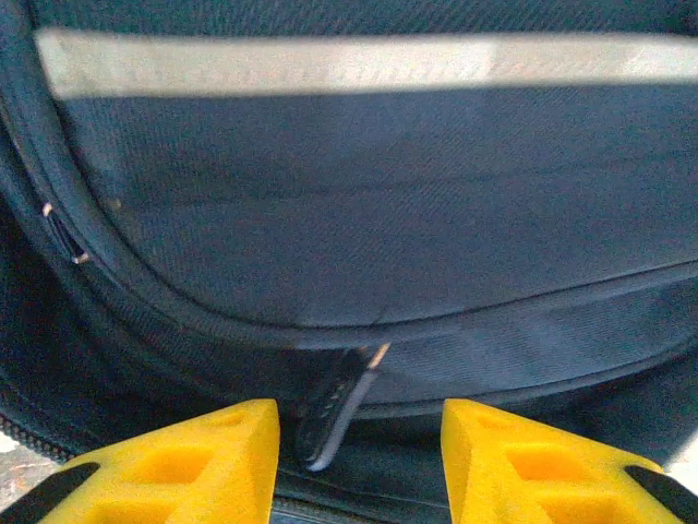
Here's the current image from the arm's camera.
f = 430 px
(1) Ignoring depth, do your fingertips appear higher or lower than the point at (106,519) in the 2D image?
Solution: higher
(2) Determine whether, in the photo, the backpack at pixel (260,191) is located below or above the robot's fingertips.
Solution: above
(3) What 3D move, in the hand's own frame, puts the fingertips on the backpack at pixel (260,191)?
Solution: 1.9 cm to the left, then 4.8 cm up, then 1.1 cm forward
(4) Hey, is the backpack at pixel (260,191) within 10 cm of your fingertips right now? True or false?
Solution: true
